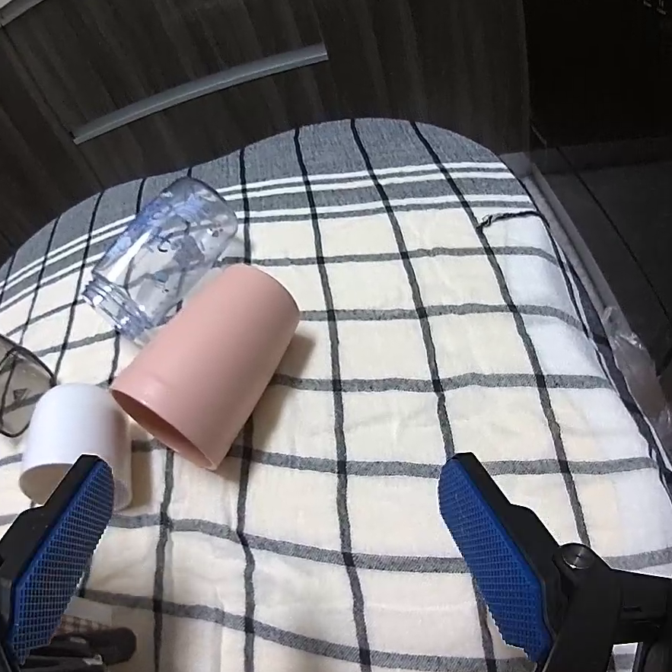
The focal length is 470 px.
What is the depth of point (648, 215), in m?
0.485
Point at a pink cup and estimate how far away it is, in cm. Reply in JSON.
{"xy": [199, 379], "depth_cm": 23.8}
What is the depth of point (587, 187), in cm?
67.1
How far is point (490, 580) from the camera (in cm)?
8.0
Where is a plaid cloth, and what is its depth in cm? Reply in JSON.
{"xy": [321, 647], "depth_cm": 19.1}
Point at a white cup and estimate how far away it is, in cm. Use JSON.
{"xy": [76, 420], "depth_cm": 25.1}
